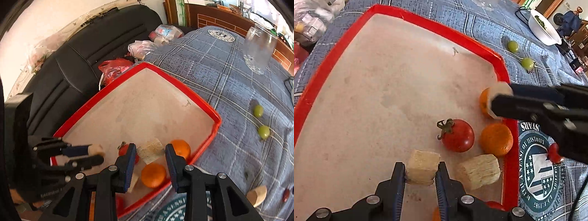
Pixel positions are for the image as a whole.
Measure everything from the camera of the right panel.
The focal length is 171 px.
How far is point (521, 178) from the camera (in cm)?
17.9
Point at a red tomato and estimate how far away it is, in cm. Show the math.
Pixel: (457, 136)
Opposite edges: (455, 119), (455, 152)
Apparent size = 152 - 119 = 33 px
True size ≈ 2.9 cm
Distance from the camera = focal length × true size / apparent size = 171 × 2.9 / 33 = 15.0 cm
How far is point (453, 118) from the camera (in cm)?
17.9
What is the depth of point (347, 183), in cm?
12.1
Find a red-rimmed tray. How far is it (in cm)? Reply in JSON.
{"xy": [298, 119], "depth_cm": 10.9}
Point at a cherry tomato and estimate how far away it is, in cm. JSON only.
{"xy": [554, 154], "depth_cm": 19.6}
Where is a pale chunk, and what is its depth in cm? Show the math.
Pixel: (421, 170)
Opposite edges: (420, 184), (424, 150)
Apparent size = √((424 - 420)² + (184 - 150)²) = 34 px
True size ≈ 2.3 cm
Distance from the camera = focal length × true size / apparent size = 171 × 2.3 / 34 = 11.6 cm
